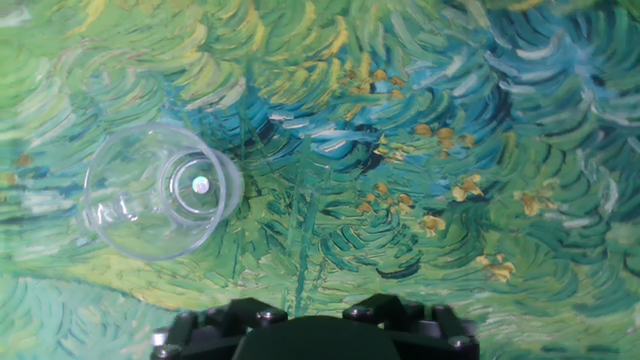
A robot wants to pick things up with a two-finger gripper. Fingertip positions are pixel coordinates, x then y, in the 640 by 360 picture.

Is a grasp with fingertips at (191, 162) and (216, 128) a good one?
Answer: Yes

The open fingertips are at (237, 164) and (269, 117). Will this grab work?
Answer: No

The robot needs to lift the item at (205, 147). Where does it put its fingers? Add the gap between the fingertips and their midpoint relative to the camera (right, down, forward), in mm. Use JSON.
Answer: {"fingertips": [[193, 157], [214, 132]], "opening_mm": 28, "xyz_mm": [-98, -25, 372]}

